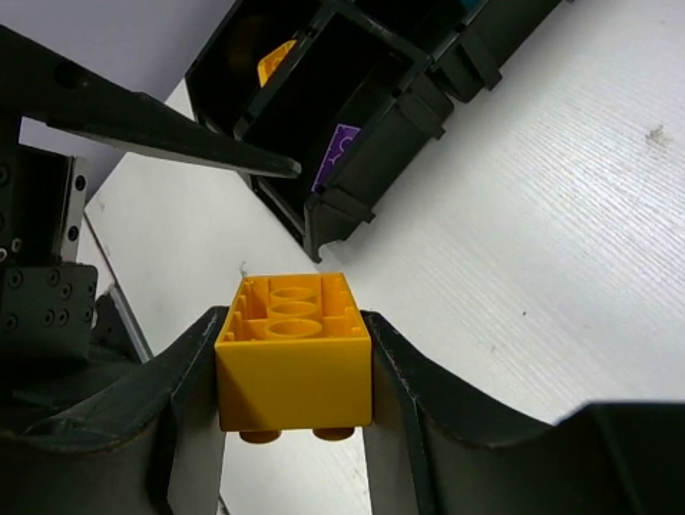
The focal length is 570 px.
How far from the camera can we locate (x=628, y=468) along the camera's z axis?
0.035 meters

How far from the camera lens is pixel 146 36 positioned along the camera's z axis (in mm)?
677

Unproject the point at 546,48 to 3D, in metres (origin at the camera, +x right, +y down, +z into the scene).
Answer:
(0.158, -0.163, 0.447)

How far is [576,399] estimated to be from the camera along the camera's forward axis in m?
0.373

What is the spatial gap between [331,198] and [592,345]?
20.4 centimetres

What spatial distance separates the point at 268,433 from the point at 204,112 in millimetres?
500

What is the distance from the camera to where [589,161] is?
408 mm

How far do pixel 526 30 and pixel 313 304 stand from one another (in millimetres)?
389

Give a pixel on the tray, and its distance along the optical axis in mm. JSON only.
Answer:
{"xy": [336, 3], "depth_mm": 459}

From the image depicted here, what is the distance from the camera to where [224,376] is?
0.367 ft

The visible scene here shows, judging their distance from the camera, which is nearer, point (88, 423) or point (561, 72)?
point (88, 423)

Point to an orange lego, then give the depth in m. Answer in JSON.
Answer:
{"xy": [293, 385], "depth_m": 0.114}

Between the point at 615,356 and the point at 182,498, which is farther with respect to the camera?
the point at 615,356

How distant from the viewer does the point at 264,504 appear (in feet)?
1.535

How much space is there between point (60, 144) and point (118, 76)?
11.2 centimetres

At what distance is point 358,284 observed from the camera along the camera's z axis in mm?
477

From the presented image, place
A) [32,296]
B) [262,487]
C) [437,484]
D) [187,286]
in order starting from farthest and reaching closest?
[187,286]
[262,487]
[32,296]
[437,484]

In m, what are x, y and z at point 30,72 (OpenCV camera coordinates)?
(-0.087, -0.051, 0.148)

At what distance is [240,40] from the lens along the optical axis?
0.547 metres
